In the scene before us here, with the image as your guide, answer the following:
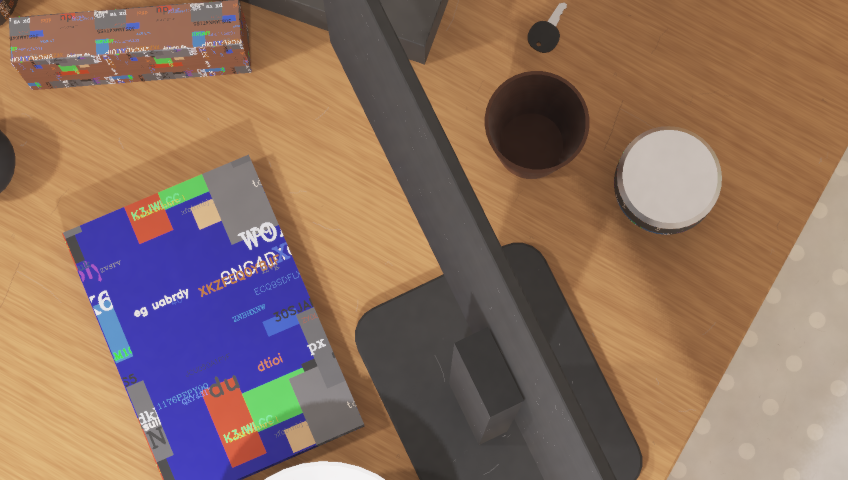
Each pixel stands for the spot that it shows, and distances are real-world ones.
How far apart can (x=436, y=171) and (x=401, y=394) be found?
0.421 metres

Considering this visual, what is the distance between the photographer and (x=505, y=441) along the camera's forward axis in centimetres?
155.6

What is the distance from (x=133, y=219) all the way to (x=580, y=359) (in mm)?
380

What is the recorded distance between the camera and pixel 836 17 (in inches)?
64.09

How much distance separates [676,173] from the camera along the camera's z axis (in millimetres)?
1569

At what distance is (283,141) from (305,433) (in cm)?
24.5

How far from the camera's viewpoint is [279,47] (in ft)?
5.325

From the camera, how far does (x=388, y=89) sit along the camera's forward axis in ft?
4.039

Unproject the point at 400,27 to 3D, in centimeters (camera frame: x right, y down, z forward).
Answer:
(-1.9, -17.1, 156.7)

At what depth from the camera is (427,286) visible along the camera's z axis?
157.8cm

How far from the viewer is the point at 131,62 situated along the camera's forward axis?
1.558 m

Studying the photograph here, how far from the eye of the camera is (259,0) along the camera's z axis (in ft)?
5.272

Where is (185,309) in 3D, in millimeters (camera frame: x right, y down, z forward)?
(-192, 56, 1564)

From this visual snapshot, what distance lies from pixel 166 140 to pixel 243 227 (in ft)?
0.341
